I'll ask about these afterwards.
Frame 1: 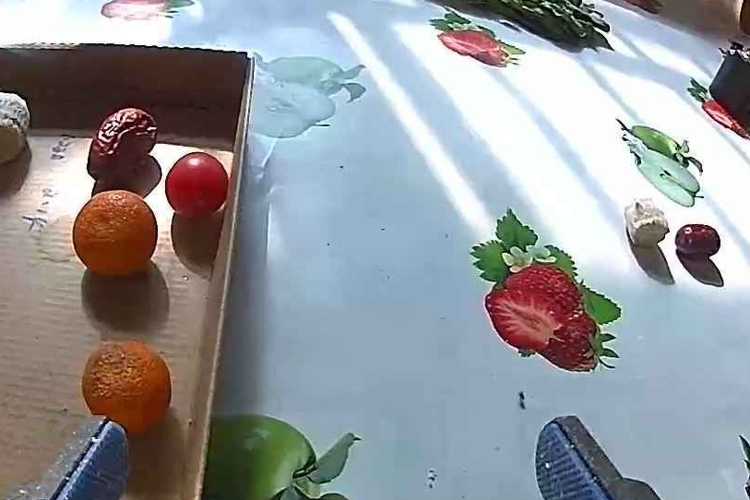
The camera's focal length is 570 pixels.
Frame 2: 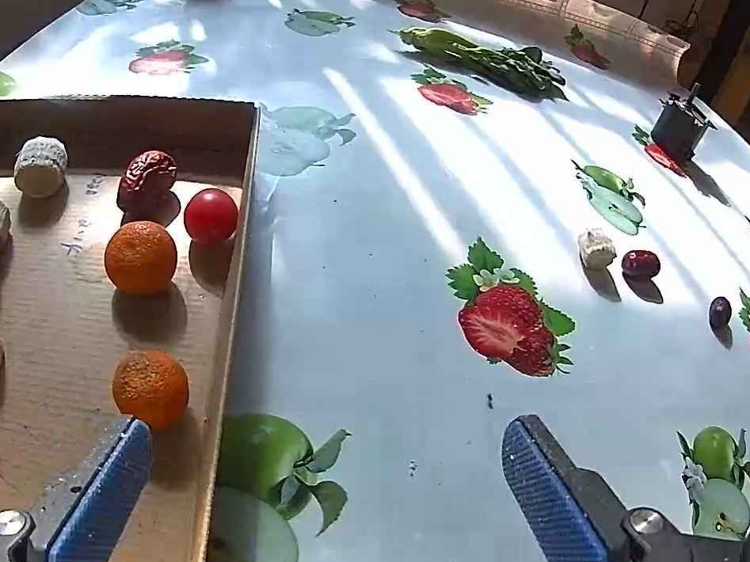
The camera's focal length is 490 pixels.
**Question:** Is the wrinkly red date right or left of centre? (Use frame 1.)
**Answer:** Left.

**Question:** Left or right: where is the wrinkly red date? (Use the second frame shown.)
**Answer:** Left.

